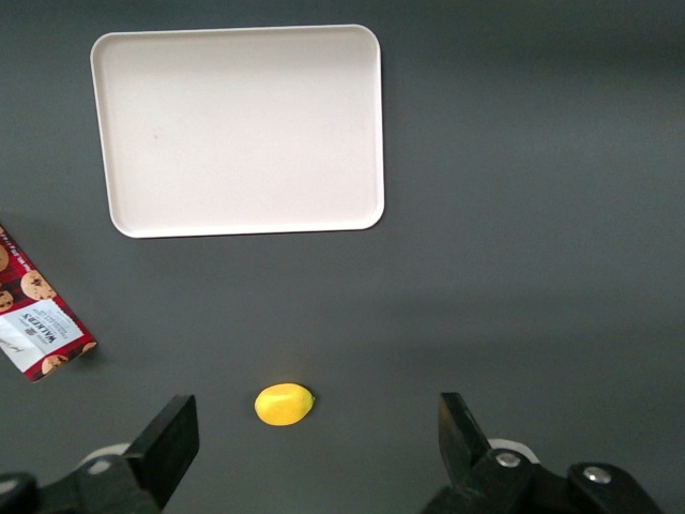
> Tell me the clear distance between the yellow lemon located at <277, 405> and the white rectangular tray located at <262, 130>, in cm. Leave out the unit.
22.0
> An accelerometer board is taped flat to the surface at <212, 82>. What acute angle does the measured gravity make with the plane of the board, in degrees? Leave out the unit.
90
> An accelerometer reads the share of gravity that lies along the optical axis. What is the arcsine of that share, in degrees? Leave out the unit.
81
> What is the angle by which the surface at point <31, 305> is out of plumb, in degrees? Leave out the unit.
11
